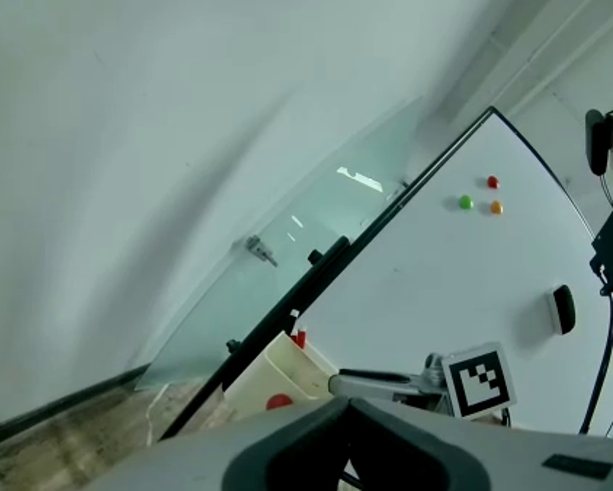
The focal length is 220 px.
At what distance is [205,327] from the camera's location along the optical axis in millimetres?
1067

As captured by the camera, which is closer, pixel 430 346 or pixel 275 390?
pixel 275 390

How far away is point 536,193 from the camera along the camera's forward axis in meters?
0.36

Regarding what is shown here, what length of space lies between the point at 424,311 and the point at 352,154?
1.11 metres

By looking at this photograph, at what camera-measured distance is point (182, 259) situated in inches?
30.36

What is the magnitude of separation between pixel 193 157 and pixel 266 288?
79.4cm

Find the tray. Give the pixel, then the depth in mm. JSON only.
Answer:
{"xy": [278, 381], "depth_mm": 222}

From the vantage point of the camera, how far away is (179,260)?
0.76 meters

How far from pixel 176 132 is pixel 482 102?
2.47 m

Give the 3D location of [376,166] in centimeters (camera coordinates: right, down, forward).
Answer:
(43.7, -52.4, 136.4)

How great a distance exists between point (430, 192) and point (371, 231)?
14.7 cm

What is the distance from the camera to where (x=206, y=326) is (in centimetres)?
106.8

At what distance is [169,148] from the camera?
0.45 meters

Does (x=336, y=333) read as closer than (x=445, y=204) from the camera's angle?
Yes

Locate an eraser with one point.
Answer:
(565, 308)

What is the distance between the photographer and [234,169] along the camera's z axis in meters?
0.68

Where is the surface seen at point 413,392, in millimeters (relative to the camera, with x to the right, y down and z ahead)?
(100, 141, 163)

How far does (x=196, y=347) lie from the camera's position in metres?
1.08

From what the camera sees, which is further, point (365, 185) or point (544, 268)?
point (365, 185)
